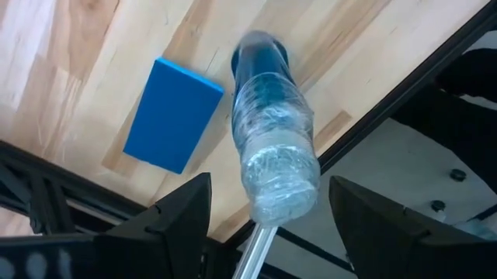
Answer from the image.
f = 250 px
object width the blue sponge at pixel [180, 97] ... 6.2 centimeters
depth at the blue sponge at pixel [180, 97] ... 22.8 centimeters
